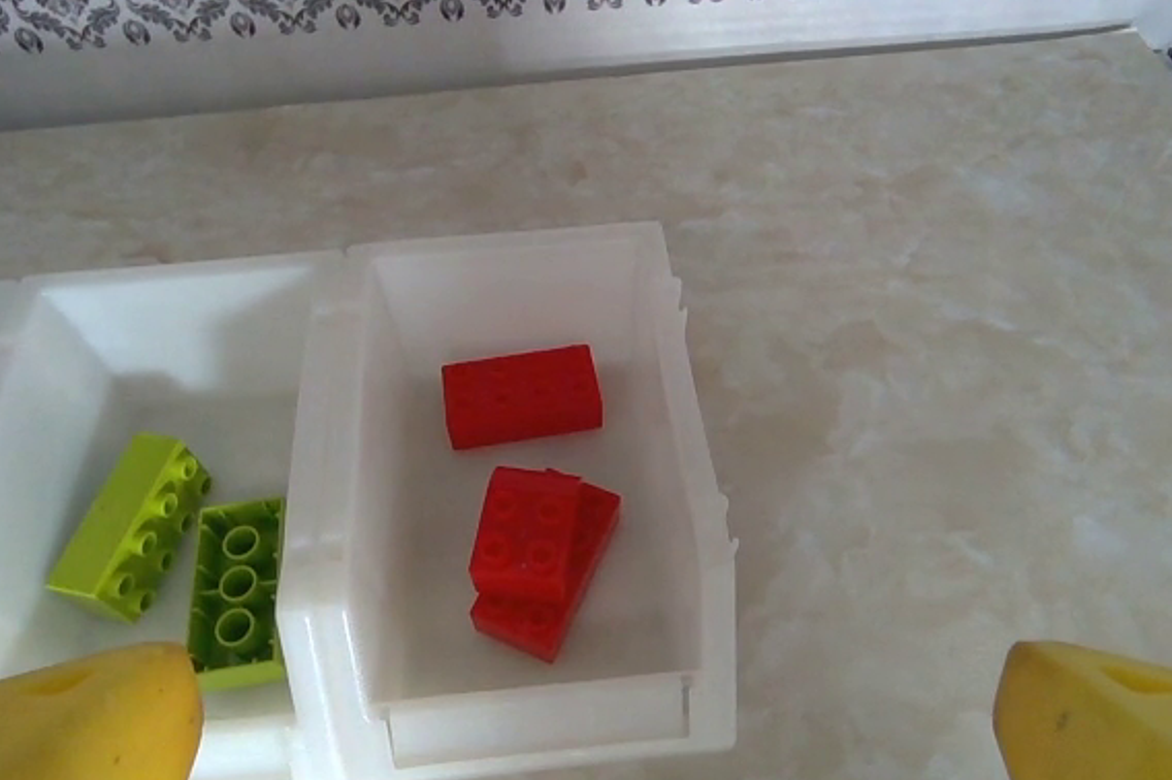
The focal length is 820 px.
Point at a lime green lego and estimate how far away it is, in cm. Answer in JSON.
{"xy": [114, 564], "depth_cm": 28.4}
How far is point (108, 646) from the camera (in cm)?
29.7
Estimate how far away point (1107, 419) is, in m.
0.350
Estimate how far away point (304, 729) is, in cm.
23.7
